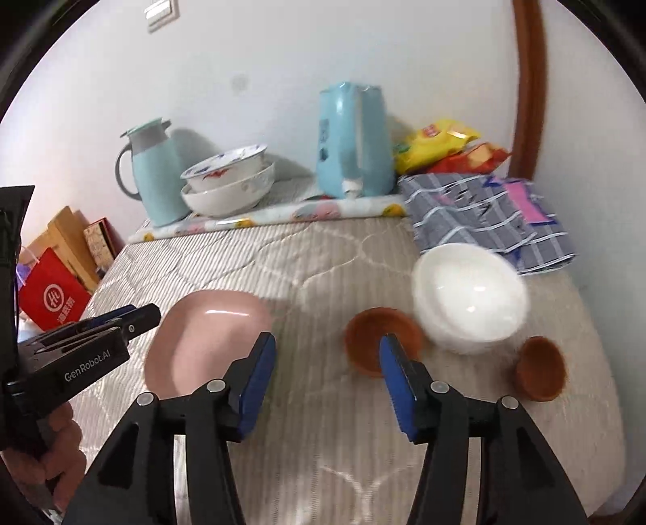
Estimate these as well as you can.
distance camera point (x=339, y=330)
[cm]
Around 26.2 cm

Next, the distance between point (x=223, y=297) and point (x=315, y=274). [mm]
Around 120 mm

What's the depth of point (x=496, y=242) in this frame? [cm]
Around 28.7 cm

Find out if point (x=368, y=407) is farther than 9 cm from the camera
Yes

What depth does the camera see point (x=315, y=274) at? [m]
Around 0.324 m

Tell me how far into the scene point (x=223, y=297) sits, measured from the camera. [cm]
Around 27.0 cm

